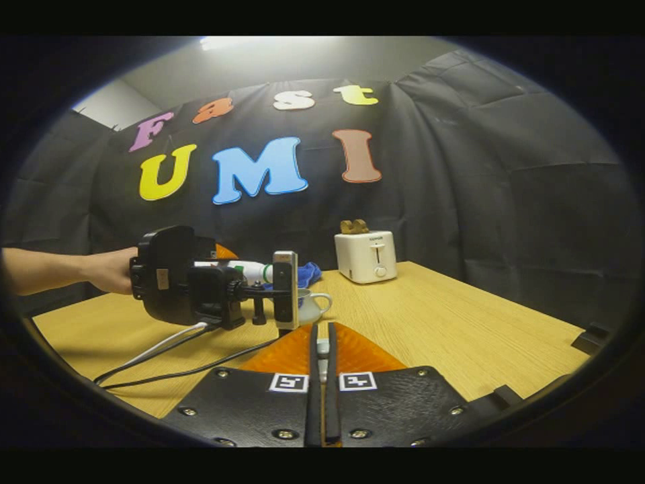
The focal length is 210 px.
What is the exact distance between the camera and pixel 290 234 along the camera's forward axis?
0.72m

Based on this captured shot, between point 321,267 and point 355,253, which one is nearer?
point 355,253

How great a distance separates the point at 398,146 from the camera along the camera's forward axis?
69.4 cm

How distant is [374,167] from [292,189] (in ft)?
1.07

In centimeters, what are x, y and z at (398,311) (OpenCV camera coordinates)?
(13.9, 13.7, 32.4)

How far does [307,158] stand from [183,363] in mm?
761

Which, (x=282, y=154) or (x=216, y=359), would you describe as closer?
(x=216, y=359)

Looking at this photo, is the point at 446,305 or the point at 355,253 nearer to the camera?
the point at 446,305

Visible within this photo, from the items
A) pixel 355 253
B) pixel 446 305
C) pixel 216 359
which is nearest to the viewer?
pixel 216 359

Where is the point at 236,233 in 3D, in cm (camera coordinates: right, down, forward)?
(-31.6, -4.0, 71.0)

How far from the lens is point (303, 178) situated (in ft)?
2.30

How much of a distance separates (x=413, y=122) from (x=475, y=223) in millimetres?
559

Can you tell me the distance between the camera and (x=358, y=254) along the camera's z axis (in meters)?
0.53

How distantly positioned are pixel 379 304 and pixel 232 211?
0.62 metres

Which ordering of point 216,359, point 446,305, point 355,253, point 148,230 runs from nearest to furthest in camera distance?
1. point 216,359
2. point 446,305
3. point 355,253
4. point 148,230

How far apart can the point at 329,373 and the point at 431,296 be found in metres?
0.38

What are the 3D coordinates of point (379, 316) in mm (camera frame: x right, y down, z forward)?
(100, 142, 319)

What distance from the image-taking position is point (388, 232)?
0.53m

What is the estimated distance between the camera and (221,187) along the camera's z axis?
693mm

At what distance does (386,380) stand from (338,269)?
0.71 metres

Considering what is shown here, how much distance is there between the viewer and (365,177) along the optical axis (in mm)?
710

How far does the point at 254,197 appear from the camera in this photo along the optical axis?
70.1cm

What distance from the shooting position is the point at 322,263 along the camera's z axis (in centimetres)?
73.6
